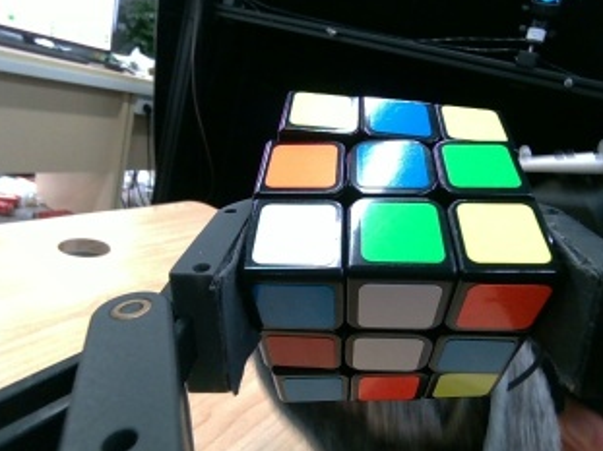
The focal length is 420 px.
(1) which one is more distant the colourful puzzle cube near <398, 244> or the point at <512, 103>
Solution: point at <512, 103>
(2) Would you say the point at <326, 66> is behind the point at <448, 97>, depth-wise, from the camera's view? (Y/N)
Solution: Y.
(3) Work out how far the point at <518, 182> is from the camera's viewpoint. Give it in centimetres.
Solution: 8.7
(4) How far off is the point at <359, 372> from whoever took this picture? Give it in centimetres.
Solution: 9.6
(5) the depth at the point at <505, 33>? Give it in centimetres.
Solution: 103.0
